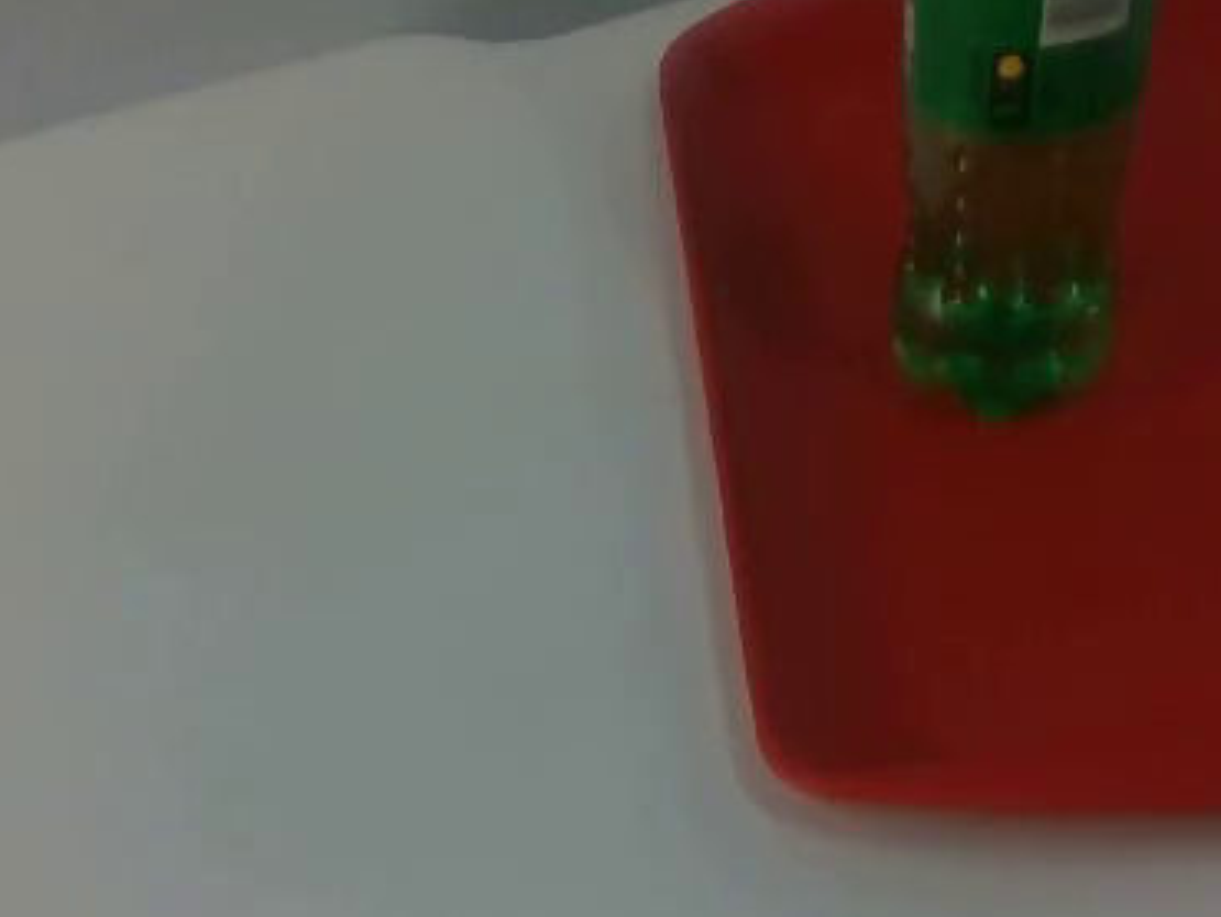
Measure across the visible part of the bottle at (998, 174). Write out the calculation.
Actual size ≈ 5.6 cm
Endpoints: (908, 172), (1123, 177)
Size in the image = √((1123 − 908)² + (177 − 172)²) = 215 px
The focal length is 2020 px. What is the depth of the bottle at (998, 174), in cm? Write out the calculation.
Distance = focal length × actual size / size in the image = 2020 × 5.6 / 215 = 52.6 cm
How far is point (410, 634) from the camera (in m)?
0.55
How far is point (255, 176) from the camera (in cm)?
68.8
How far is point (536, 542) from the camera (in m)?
0.56
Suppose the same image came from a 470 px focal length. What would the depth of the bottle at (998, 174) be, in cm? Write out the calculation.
Distance = focal length × actual size / size in the image = 470 × 5.6 / 215 = 12.2 cm
